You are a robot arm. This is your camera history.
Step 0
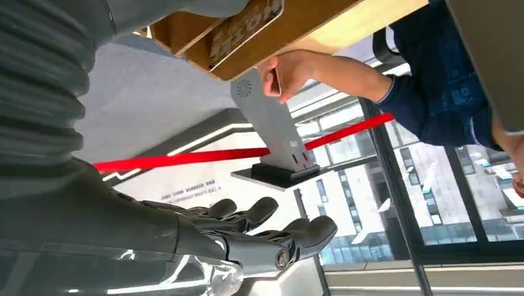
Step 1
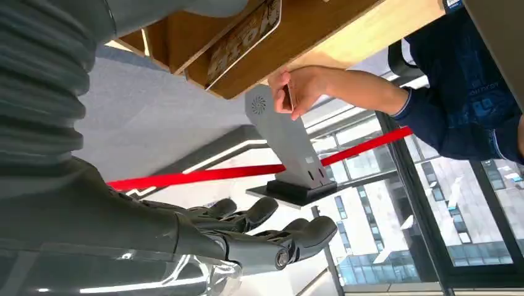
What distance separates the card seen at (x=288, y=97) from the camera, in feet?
1.5
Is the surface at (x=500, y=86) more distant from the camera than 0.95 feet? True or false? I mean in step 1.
true
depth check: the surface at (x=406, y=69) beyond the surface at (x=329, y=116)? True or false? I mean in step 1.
false
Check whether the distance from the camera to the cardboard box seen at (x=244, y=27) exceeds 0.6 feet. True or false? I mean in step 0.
false
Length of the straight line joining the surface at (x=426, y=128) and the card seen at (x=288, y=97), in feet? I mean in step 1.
1.3
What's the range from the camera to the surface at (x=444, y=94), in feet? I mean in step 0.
2.2
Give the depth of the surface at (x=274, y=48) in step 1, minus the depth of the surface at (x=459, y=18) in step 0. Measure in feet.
-0.1
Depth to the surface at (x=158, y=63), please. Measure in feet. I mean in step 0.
6.1
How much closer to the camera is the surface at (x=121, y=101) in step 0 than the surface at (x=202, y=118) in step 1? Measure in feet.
1.5
